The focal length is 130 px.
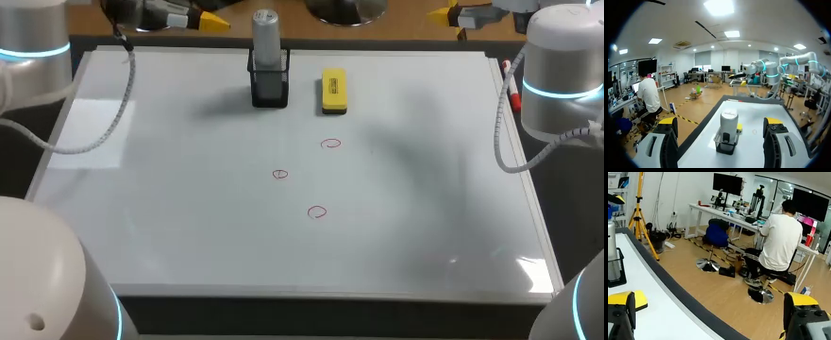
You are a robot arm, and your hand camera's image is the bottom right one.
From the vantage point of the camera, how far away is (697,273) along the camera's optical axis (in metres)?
1.81

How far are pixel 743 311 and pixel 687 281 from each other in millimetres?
771

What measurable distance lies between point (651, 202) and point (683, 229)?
1068 mm

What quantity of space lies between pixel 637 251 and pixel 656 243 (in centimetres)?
146.8

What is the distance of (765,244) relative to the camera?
138.9 centimetres

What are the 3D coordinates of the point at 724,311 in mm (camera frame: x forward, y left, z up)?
(1334, -64, -597)

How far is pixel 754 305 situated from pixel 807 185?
5311mm

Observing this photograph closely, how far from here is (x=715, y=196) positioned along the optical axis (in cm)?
282.6

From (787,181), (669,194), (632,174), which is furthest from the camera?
(787,181)

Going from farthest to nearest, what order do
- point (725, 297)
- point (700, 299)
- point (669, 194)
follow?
point (669, 194), point (725, 297), point (700, 299)

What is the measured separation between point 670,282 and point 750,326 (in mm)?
1110

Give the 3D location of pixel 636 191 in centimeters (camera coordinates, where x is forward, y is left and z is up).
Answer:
(191.5, 154.7, 115.2)

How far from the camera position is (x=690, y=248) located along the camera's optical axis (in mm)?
2449

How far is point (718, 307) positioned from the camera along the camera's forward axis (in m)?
1.38

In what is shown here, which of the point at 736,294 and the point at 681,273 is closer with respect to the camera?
the point at 736,294

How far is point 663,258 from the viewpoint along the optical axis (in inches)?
75.52

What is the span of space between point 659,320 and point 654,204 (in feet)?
8.83

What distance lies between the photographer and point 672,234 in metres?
2.69

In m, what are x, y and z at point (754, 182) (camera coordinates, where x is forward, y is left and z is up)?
(5.177, -1.673, 3.232)

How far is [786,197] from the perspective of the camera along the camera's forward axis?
4763 millimetres

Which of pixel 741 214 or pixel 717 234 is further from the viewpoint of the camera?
pixel 741 214

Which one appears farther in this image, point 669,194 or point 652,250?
point 669,194

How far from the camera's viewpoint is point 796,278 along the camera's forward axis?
2.21m
